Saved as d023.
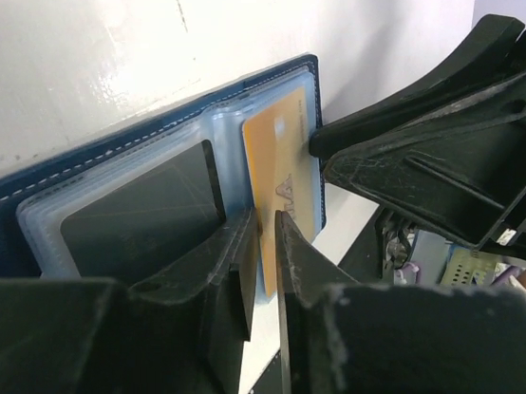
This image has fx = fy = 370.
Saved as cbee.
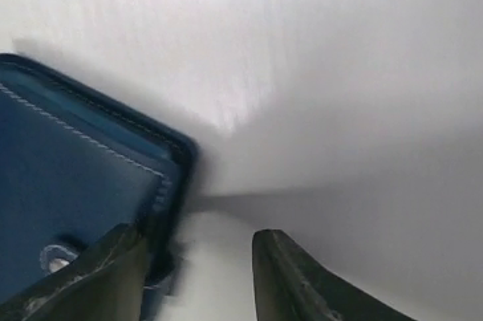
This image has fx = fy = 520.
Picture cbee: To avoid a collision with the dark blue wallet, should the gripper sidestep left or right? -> right
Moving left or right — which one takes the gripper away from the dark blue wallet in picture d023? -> right
